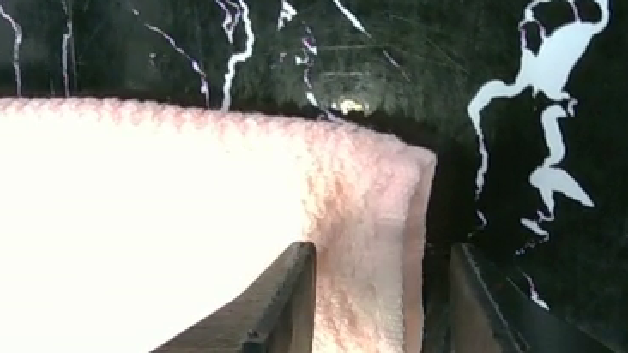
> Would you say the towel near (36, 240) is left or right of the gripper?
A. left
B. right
A. left
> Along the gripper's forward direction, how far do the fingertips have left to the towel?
1.7 cm.
